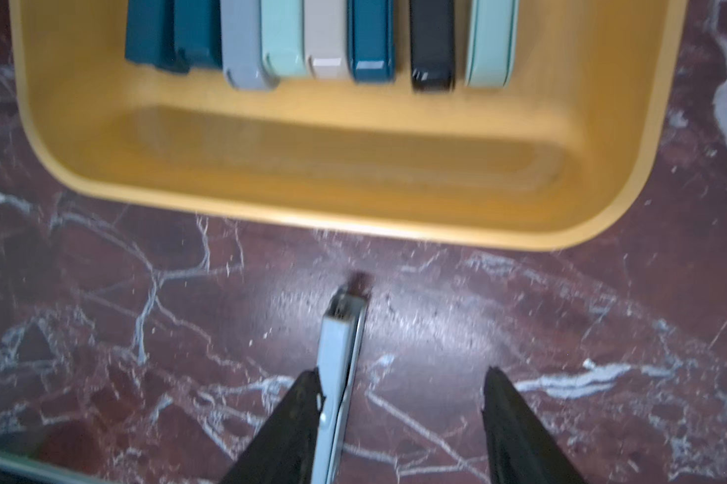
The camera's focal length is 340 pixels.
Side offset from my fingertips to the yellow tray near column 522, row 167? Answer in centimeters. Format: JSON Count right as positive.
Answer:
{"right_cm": 8.3}
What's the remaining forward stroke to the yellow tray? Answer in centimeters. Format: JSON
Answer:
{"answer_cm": 15.3}
